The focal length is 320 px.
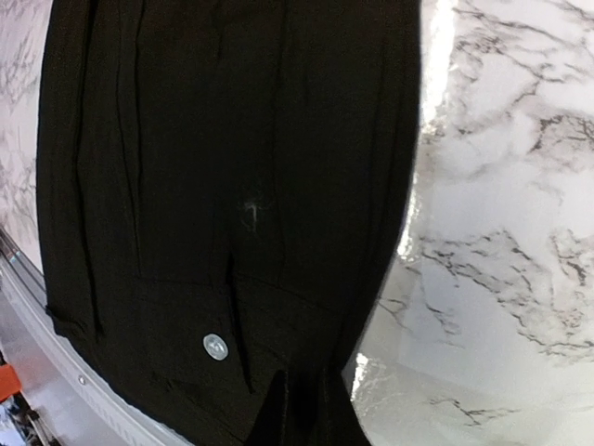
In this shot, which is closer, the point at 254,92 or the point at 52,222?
the point at 254,92

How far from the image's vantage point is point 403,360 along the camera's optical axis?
9.6 cm

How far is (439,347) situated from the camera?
0.295 ft

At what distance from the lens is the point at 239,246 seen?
110 mm

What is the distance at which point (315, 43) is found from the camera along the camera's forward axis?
8.6 cm

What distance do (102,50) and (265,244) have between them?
14.2cm

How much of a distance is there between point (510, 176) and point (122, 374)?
0.228 m

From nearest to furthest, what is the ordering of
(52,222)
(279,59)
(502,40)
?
(502,40) → (279,59) → (52,222)

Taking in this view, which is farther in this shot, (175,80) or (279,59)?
(175,80)

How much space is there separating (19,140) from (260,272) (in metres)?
0.305

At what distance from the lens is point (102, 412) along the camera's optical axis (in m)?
0.232

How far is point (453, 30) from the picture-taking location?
2.90 inches

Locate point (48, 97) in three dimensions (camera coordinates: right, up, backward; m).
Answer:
(-0.171, 0.088, -0.171)

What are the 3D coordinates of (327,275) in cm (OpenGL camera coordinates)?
(1.2, -1.7, -9.7)

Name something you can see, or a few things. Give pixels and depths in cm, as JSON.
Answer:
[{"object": "small round pale button", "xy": [216, 347], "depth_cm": 12.0}]

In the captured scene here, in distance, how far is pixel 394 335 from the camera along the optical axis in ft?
0.317

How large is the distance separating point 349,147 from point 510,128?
4.8 centimetres

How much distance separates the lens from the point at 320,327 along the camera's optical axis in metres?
0.101
